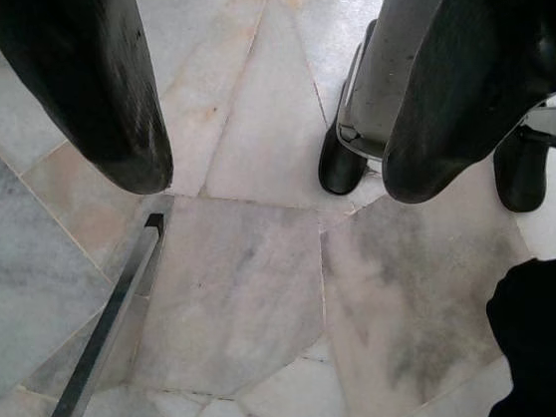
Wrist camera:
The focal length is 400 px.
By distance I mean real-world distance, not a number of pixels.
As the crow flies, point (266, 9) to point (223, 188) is 0.304 m.
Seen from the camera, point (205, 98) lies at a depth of 0.651 m.
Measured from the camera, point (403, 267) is 0.626 m away.
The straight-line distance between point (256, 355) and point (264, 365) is 0.020 m.
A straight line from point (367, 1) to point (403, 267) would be 0.438 m long.
